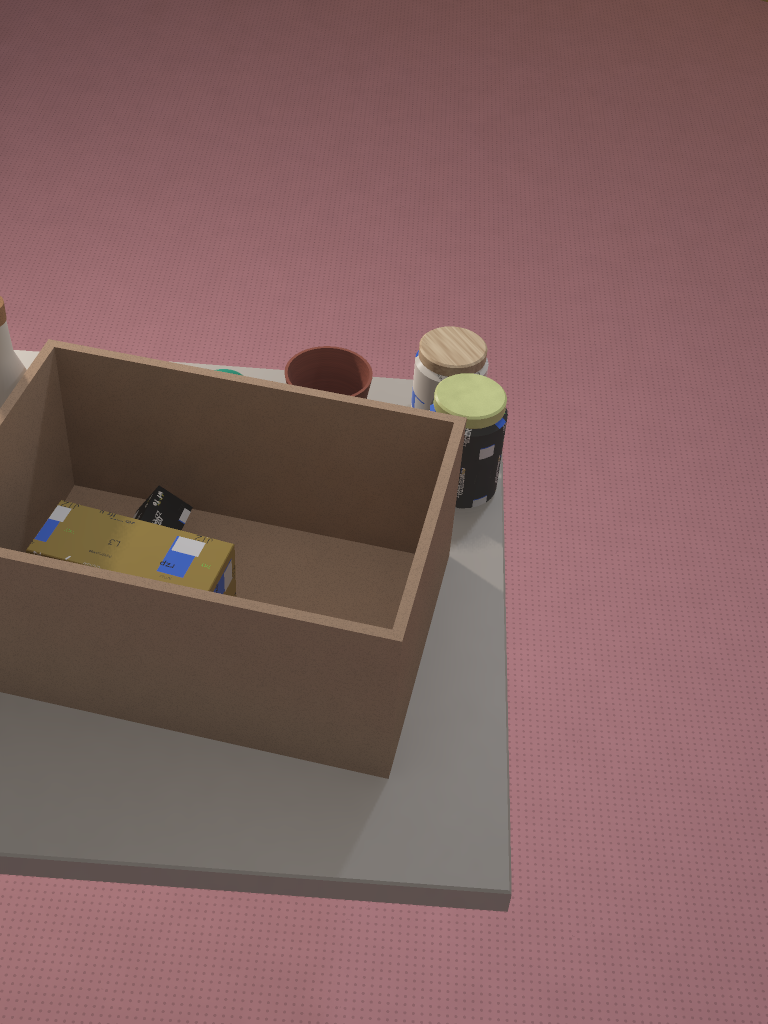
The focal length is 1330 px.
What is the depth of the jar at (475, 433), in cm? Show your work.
True span: about 12.6 cm
Edges: (460, 374), (492, 496)
Span in pixels = sqrt((492 - 460)^2 + (496 - 374)^2) = 126 px
Depth = focal length * true span / span in pixels = 1330 * 12.6 / 126 = 133.0 cm
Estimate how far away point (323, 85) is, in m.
3.61
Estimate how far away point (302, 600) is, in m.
1.20
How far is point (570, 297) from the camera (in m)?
2.94
